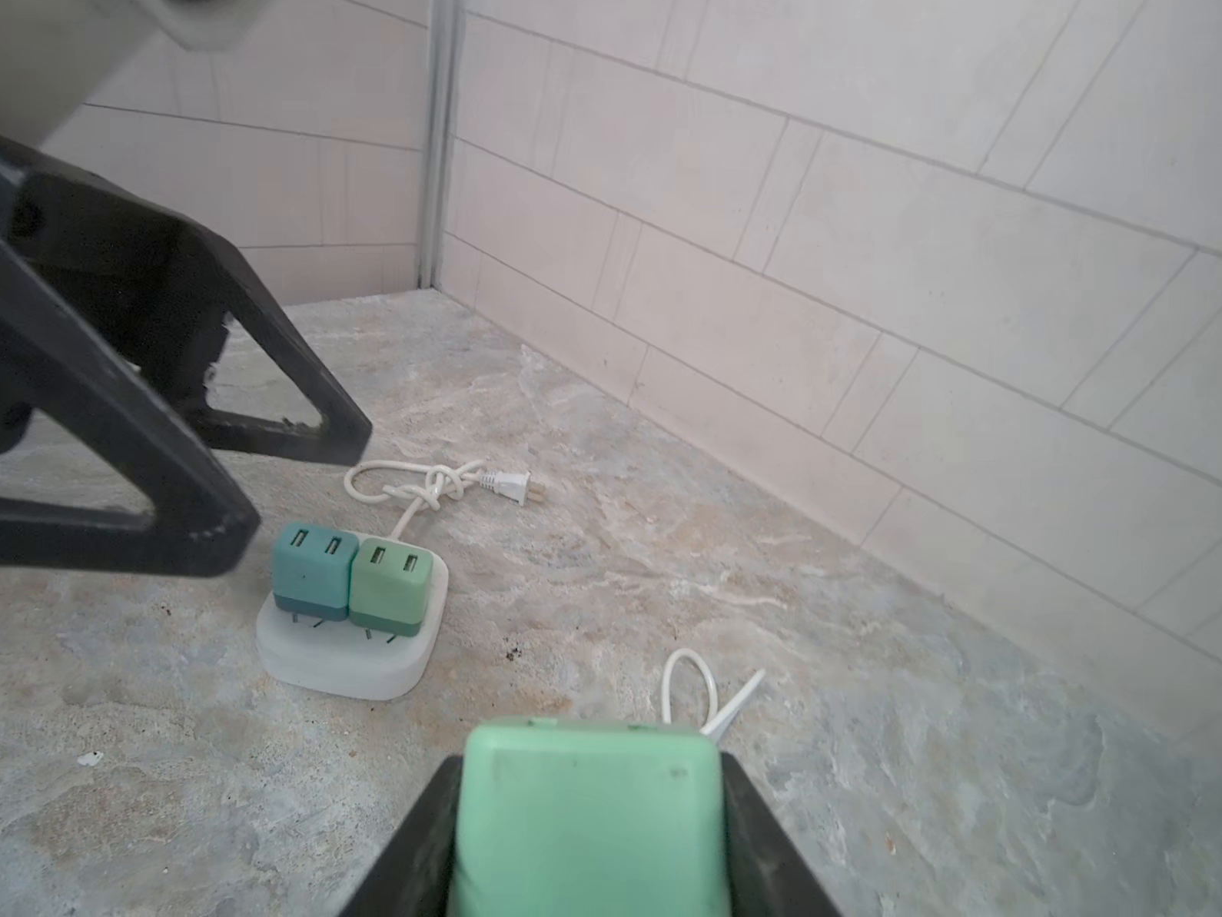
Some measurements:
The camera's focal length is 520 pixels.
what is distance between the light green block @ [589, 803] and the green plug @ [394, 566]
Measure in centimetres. around 23.3 cm
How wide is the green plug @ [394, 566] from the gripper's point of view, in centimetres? around 4.2 cm
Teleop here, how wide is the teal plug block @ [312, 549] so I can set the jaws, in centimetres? around 4.1 cm
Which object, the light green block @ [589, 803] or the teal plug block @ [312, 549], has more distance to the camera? the teal plug block
